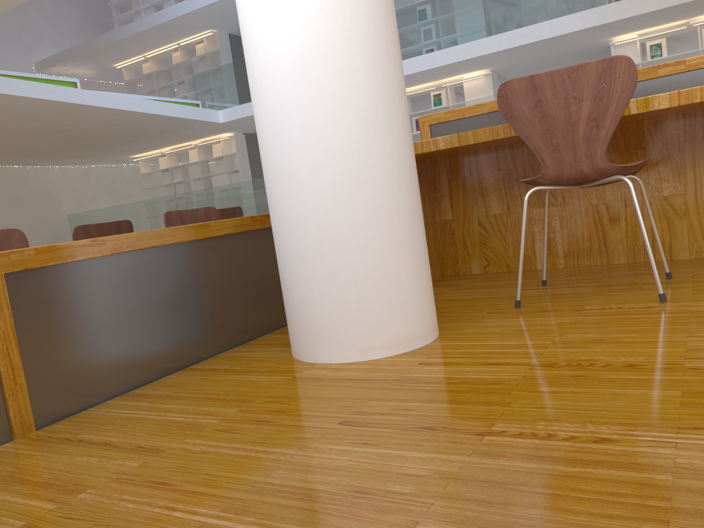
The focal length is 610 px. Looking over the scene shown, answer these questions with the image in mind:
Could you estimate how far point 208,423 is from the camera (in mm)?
1249

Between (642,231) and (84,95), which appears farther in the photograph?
(84,95)

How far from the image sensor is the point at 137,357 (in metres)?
1.64

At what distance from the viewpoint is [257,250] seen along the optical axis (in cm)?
211

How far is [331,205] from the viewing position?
152cm

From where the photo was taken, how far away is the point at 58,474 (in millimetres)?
1095

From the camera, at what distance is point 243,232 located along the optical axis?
6.74ft

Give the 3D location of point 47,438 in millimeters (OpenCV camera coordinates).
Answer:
(-656, 375, 1311)

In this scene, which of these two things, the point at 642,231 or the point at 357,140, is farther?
the point at 642,231

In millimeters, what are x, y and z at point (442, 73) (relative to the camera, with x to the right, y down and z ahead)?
(1369, -2890, 9235)

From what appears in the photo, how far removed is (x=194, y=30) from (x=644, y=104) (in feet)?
37.4

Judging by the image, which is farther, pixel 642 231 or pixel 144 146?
pixel 144 146

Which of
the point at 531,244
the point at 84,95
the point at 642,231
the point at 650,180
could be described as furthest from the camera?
the point at 84,95

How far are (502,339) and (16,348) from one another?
3.78 ft

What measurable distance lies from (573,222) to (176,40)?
11.6 m

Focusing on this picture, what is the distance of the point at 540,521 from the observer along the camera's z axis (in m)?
0.72

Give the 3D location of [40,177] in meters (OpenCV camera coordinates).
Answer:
(-6.67, -1.85, 13.07)

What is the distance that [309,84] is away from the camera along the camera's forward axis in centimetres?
150

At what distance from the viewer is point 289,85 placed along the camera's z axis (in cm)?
151

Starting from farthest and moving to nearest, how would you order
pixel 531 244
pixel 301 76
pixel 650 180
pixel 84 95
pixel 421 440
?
1. pixel 84 95
2. pixel 531 244
3. pixel 650 180
4. pixel 301 76
5. pixel 421 440

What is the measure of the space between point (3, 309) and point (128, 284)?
35 cm

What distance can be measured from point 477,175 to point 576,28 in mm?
6089

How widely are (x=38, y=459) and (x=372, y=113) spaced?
1062 mm
